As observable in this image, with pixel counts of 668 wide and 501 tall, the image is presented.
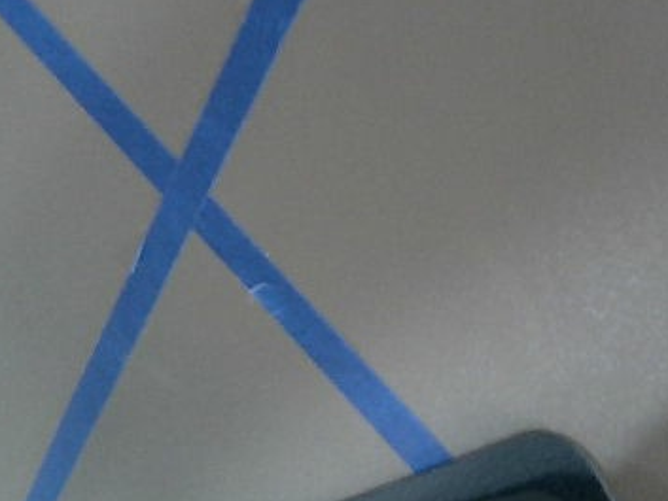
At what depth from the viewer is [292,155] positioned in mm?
177

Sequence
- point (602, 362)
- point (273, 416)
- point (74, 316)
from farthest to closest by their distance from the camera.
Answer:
point (74, 316), point (273, 416), point (602, 362)

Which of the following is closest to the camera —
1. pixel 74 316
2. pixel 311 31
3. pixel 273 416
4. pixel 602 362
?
pixel 602 362

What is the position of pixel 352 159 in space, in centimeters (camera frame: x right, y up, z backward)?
(0.4, 1.7, -16.8)

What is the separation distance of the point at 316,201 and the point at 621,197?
0.062m

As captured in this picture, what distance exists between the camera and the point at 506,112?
0.146m

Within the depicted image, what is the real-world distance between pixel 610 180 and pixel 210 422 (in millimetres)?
117

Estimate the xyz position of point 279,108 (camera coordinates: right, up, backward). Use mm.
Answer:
(-11, 28, -176)

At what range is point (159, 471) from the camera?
0.230 meters

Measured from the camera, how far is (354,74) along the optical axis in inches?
6.43

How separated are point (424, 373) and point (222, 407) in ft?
0.199

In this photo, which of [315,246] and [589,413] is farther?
[315,246]

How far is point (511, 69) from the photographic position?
5.66 inches

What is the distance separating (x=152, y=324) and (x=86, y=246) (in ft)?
0.089

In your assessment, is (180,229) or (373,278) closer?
(373,278)

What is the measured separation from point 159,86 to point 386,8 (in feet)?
0.201

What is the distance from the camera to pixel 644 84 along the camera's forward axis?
0.131m

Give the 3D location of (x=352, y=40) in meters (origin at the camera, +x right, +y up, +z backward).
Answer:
(0.004, 0.038, -0.162)

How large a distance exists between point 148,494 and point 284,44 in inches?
5.08

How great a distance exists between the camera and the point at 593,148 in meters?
0.138

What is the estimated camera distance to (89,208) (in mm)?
220

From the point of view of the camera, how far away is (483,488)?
0.166 m

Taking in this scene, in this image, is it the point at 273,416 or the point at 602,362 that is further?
the point at 273,416
